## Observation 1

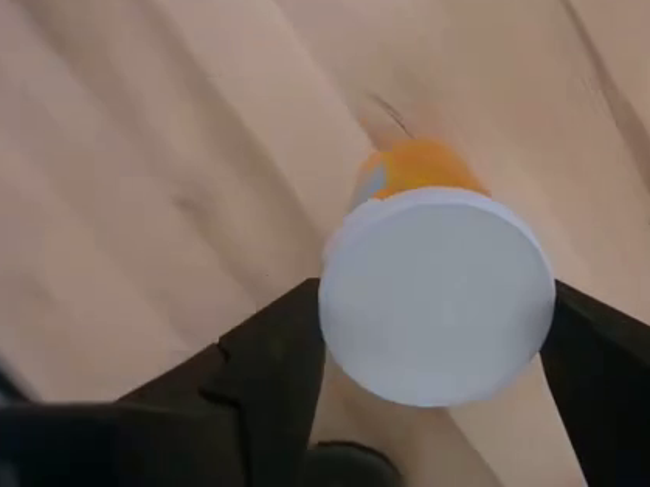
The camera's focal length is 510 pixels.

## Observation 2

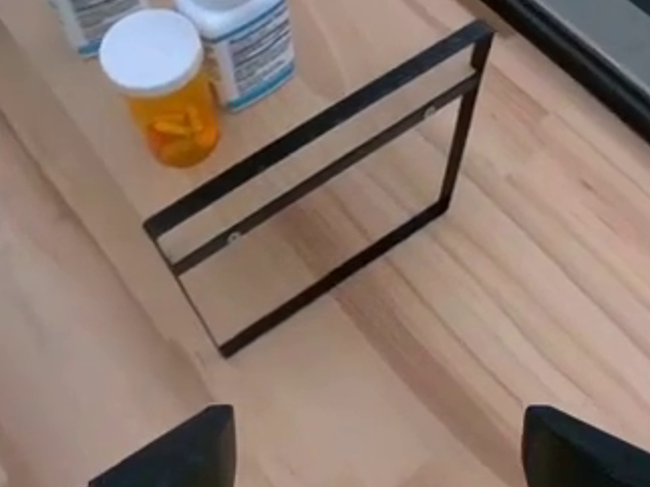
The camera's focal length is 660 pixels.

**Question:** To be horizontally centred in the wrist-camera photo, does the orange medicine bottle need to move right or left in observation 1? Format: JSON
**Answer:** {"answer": "left"}

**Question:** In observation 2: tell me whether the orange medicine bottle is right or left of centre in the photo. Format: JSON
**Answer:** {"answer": "left"}

